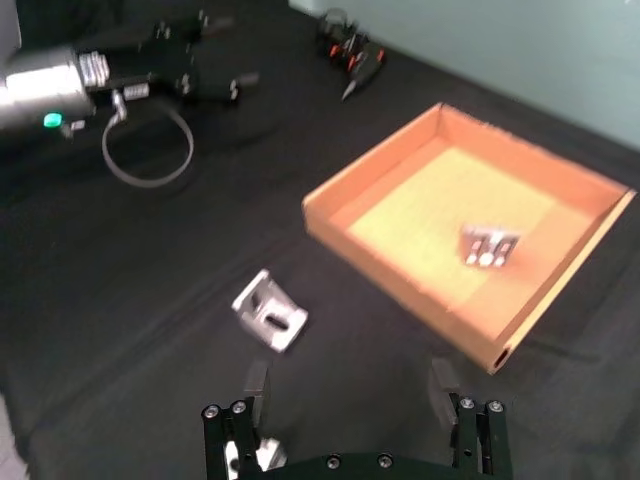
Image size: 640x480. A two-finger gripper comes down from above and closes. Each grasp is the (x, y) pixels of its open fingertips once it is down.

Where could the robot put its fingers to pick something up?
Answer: [[235, 344], [290, 283]]

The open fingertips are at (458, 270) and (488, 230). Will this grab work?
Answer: Yes

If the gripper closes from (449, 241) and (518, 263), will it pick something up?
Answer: Yes

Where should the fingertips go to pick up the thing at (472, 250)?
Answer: [[452, 235], [513, 268]]

